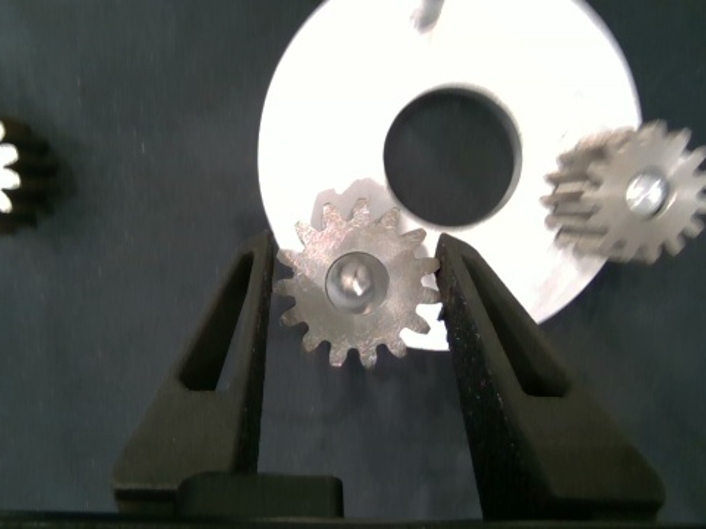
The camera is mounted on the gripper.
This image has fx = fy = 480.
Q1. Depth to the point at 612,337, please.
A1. I'd estimate 19.8 cm.

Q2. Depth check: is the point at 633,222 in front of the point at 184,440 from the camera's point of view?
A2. No.

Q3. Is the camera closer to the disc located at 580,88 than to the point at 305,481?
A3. No.

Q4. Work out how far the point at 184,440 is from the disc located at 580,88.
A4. Looks like 17.5 cm.

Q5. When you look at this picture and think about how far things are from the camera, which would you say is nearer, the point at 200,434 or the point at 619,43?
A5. the point at 200,434

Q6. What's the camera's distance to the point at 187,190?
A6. Approximately 16.9 cm.

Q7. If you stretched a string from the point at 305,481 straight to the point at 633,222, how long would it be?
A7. Around 14.0 cm, point to point.

